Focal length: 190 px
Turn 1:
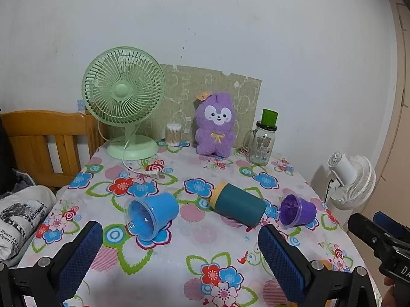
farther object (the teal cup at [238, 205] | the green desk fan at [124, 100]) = the green desk fan
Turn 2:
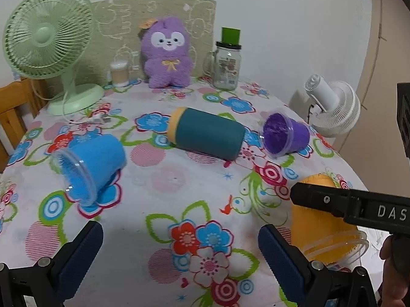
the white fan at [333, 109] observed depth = 552 millimetres
